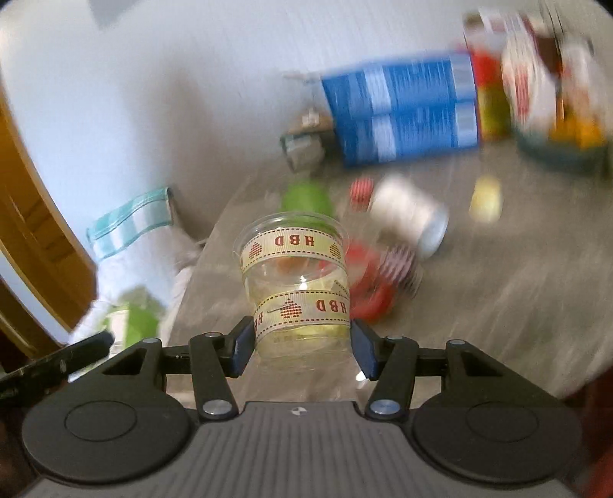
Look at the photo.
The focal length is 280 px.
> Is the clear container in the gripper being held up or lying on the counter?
It is being held up between the gripper's fingers.
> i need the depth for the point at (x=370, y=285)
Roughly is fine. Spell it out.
twenty-six centimetres
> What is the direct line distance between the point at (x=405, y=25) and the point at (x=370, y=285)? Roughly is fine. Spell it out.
seventy-five centimetres
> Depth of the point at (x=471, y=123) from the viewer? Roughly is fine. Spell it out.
forty-seven centimetres
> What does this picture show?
A black gripper holds a clear container with printed yellowish bands in front of a cluttered, blurry grey counter.
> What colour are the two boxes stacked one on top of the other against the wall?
Blue
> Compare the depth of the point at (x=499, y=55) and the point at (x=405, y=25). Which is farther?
the point at (x=405, y=25)
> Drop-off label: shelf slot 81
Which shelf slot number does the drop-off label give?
Slot 81
